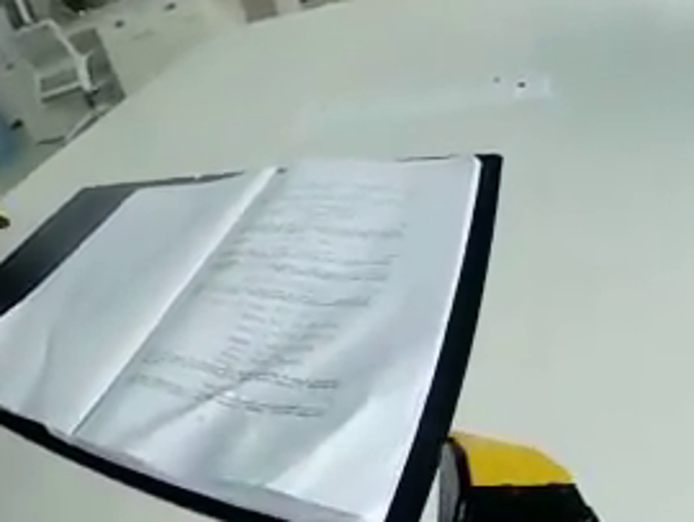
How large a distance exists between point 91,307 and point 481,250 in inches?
11.39

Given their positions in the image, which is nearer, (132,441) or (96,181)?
(132,441)

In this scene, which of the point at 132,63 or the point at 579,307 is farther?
the point at 132,63

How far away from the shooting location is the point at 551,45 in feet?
1.925

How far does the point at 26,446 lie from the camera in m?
0.285

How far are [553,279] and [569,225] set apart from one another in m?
0.052

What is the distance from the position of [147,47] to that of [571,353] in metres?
2.859

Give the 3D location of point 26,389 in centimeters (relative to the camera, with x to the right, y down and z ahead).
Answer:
(-21.3, 9.5, 32.0)

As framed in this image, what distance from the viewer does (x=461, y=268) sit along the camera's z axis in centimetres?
33.1

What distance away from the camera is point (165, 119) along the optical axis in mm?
742

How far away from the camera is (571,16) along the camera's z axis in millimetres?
649

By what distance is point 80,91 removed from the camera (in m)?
2.923

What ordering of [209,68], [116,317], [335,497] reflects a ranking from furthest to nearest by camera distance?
[209,68] → [116,317] → [335,497]

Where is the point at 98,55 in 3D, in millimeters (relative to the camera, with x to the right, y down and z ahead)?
(-1486, -1282, 2925)

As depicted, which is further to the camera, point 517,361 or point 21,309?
point 21,309

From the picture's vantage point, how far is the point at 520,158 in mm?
416

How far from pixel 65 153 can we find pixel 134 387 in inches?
24.61

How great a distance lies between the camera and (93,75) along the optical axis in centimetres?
294.8

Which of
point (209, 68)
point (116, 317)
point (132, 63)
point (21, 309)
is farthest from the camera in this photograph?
point (132, 63)

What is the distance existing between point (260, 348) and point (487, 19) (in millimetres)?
623

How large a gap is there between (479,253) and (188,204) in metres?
0.280

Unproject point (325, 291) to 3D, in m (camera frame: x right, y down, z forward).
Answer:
(-0.013, 0.019, 0.337)

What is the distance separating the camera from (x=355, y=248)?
36.7 centimetres
